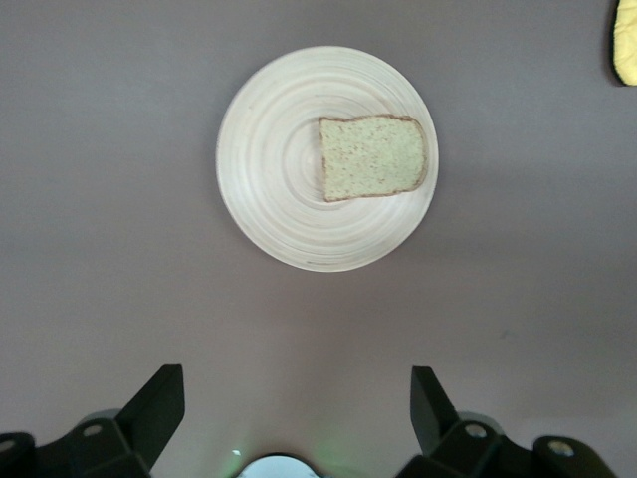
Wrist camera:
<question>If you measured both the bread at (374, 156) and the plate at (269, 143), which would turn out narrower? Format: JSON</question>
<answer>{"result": "bread"}</answer>
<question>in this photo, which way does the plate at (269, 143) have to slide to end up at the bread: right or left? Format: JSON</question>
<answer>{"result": "right"}</answer>
